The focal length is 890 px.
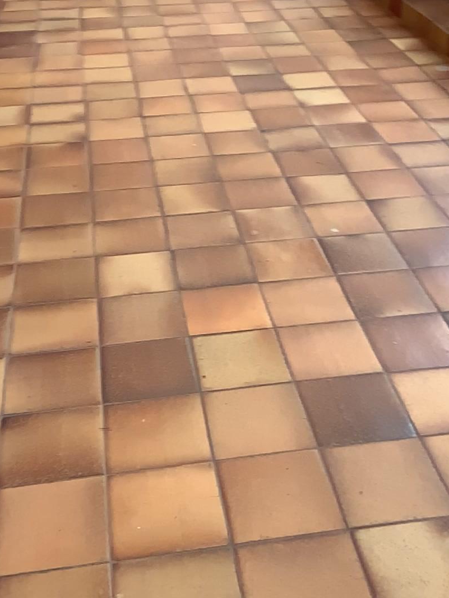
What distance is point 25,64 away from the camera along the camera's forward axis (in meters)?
4.67

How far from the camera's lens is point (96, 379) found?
2.39m

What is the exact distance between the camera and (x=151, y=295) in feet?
8.96

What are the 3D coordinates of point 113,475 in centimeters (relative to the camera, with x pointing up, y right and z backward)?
(-40, -25, -208)

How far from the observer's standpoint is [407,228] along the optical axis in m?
3.09

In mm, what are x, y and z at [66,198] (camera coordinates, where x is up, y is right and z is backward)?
(375, -586, -3312)

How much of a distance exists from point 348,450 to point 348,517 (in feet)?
0.71

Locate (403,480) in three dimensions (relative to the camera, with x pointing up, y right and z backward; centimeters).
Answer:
(-41, 41, -205)

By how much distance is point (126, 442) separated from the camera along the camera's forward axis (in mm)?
2183

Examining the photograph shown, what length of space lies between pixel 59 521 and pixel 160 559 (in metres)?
0.24

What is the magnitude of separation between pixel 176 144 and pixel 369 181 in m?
0.86

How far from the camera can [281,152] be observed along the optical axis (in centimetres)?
365

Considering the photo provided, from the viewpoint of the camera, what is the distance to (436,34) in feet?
16.0

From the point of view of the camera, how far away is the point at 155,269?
113 inches

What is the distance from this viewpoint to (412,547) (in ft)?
6.20

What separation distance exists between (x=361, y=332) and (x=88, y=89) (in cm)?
237

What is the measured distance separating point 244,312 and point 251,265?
27cm
